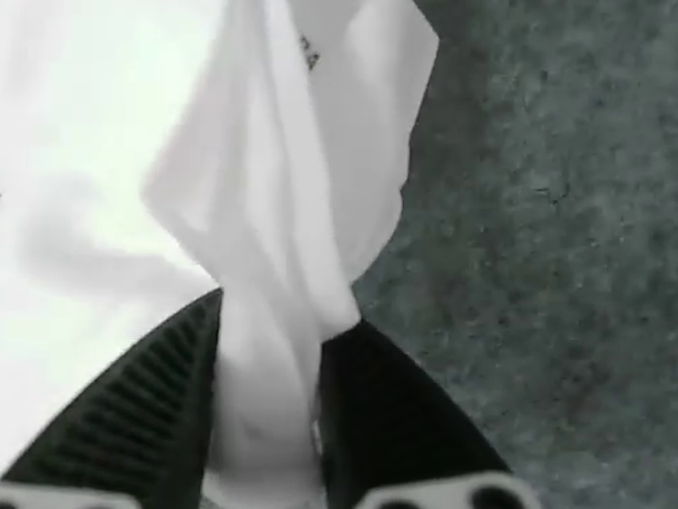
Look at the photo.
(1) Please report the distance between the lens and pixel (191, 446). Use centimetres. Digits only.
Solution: 9
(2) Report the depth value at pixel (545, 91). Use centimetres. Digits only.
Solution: 13
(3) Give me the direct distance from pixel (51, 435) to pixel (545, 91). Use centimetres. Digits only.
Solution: 11
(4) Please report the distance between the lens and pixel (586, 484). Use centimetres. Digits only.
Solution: 17
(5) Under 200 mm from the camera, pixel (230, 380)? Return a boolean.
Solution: True
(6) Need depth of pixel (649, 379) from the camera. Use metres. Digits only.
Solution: 0.16
